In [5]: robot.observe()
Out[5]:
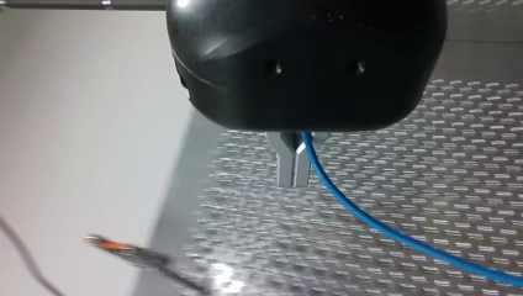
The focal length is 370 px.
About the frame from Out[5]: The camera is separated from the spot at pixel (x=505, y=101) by 16.7 inches.
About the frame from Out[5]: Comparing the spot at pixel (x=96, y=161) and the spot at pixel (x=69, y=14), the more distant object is the spot at pixel (x=69, y=14).
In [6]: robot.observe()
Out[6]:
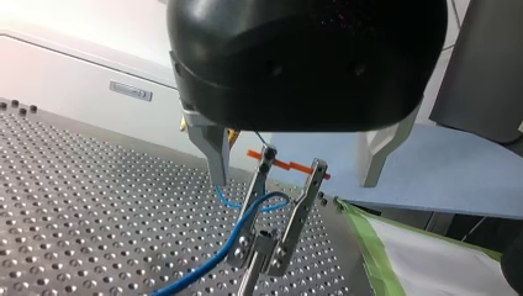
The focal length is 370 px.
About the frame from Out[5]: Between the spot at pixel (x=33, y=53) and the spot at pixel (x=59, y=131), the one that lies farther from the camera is the spot at pixel (x=33, y=53).
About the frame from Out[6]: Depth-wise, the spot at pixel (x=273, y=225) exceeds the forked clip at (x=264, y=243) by 11.9 inches.
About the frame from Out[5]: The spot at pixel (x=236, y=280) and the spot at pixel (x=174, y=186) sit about 5.4 inches from each other.
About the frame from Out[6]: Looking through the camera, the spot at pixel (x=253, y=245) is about 7.2 inches away.
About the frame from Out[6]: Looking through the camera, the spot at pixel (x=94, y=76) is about 41.3 inches away.
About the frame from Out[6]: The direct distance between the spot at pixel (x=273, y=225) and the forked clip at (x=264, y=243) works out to 12.0 inches.
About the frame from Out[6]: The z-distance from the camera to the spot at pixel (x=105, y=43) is 42.6 inches.
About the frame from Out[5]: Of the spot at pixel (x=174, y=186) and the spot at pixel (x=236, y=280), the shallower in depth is the spot at pixel (x=236, y=280).
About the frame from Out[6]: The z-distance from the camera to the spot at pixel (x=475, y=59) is 44.8 inches.
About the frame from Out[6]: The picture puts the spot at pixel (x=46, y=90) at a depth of 41.3 inches.
